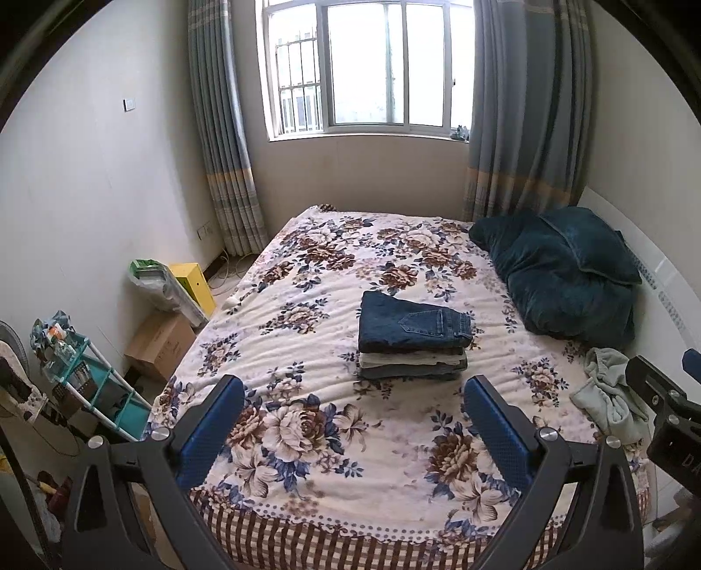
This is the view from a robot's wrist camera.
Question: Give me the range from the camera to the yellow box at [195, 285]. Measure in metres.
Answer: 1.722 metres

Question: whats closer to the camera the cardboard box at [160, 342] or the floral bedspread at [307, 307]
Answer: The floral bedspread

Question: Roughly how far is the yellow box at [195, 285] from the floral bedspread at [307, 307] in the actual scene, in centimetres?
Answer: 113.3 centimetres

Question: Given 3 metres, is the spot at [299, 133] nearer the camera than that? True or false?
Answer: True

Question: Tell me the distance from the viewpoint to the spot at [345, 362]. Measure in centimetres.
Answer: 92.3 centimetres

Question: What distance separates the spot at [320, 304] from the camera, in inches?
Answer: 45.8 inches

